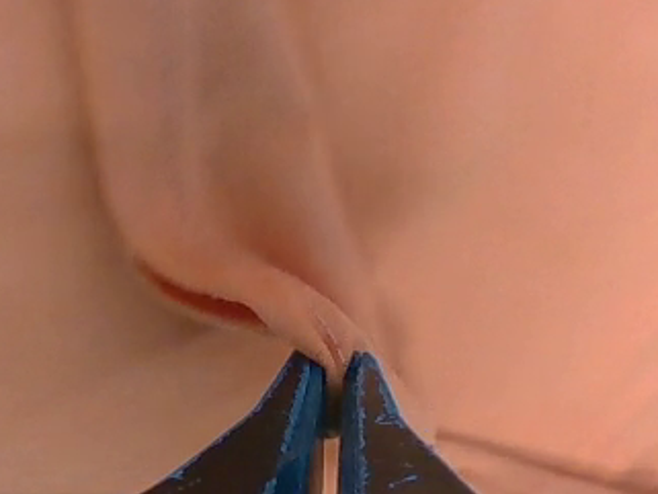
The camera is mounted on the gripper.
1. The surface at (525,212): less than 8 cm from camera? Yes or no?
no
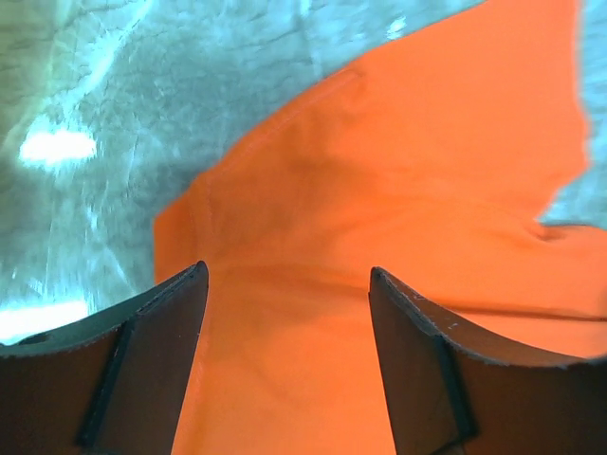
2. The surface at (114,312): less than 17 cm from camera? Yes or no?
yes
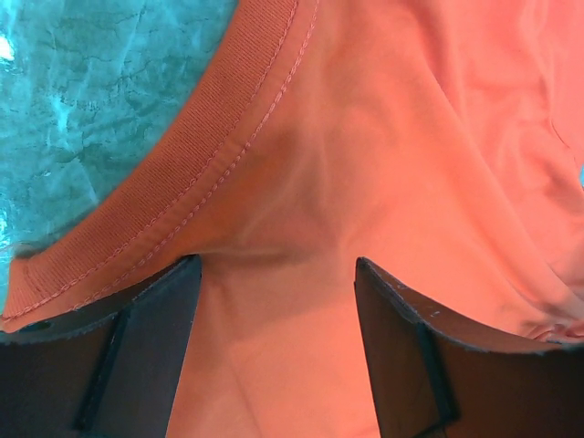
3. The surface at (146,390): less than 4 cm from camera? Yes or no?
no
